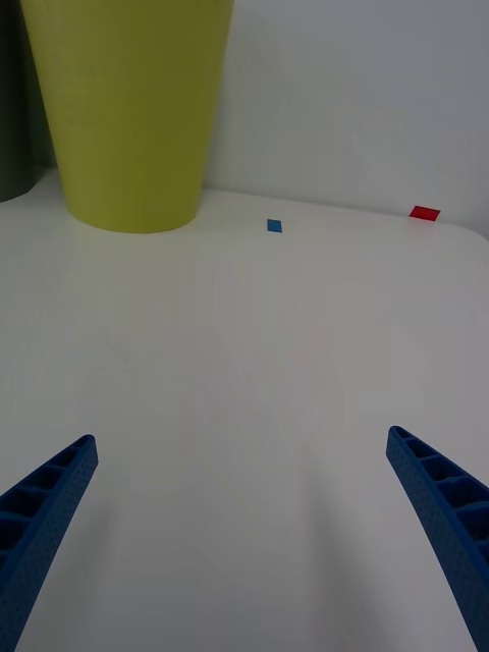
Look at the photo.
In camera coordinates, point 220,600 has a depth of 18 cm.
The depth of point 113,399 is 26 cm.
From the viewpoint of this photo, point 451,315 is 41 cm away.
